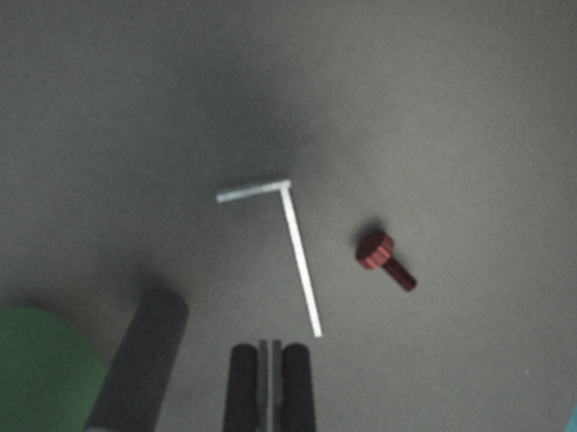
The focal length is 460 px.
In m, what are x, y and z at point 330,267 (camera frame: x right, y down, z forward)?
(0.015, 0.019, 0.169)

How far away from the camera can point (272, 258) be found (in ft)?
0.550

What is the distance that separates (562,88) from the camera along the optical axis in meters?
0.141

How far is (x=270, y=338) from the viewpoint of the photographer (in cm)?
18.2

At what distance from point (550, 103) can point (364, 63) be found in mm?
70

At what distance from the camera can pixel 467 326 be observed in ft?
0.592

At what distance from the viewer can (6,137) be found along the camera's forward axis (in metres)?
0.148

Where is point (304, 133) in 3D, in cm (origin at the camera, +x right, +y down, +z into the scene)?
(0.5, -2.7, 14.9)

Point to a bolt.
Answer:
[379, 253]

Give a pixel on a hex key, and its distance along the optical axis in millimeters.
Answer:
(292, 231), 159 millimeters

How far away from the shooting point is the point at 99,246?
0.544ft

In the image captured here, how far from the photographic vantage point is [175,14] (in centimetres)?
13.3

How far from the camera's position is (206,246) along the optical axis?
0.166 meters

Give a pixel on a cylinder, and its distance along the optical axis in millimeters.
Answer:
[136,385], 124 millimeters
